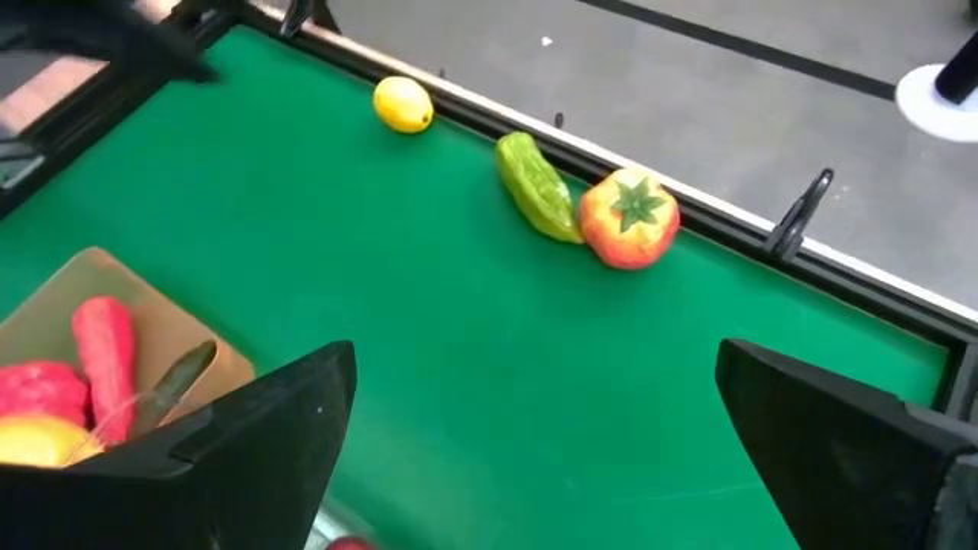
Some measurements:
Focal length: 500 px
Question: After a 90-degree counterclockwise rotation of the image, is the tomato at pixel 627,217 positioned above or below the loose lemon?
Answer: above

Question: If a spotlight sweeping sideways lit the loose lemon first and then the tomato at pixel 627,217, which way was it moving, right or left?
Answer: right

